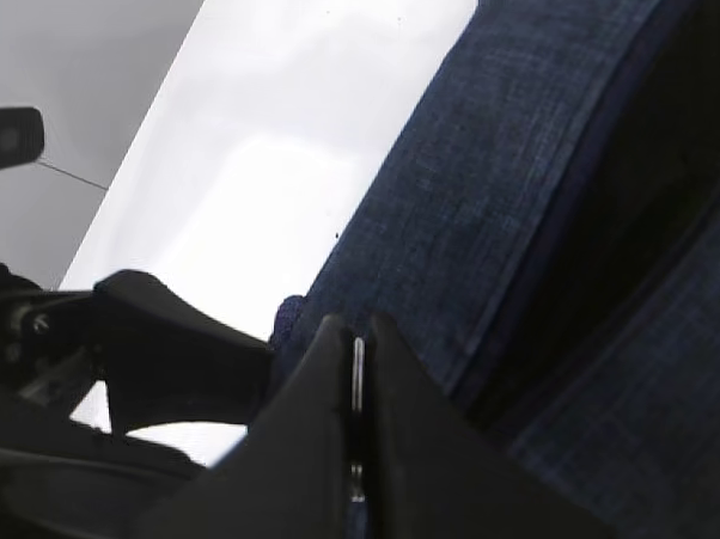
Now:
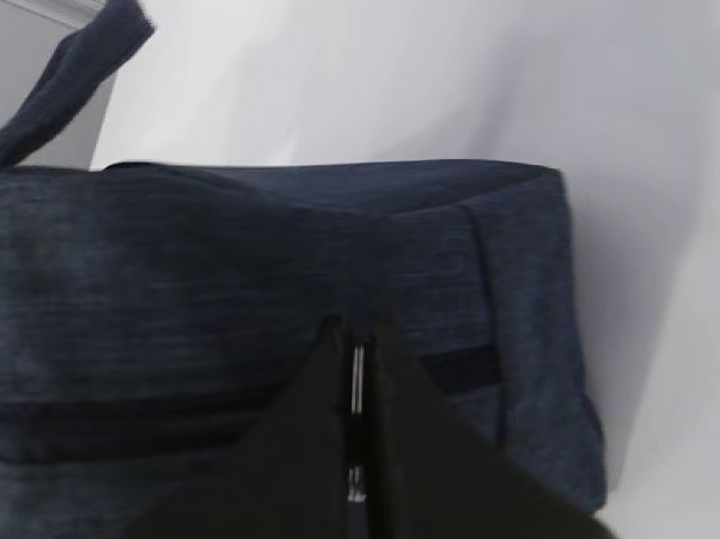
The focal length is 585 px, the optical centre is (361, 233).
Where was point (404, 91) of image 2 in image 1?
out of view
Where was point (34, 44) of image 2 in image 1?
out of view
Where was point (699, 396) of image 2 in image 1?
out of view
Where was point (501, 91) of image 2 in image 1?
out of view
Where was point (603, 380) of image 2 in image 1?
out of view
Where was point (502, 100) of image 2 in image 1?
out of view
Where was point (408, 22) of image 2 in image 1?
out of view
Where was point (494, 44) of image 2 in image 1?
out of view
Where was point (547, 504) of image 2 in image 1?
on the gripper
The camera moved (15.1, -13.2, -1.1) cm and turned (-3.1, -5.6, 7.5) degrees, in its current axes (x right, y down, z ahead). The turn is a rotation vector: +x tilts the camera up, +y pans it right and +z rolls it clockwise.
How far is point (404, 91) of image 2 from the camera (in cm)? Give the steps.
In image 1: out of view, so can't triangulate
Estimated depth ~ 35.2 cm
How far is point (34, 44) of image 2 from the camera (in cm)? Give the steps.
In image 1: out of view, so can't triangulate
Estimated depth ~ 87.0 cm
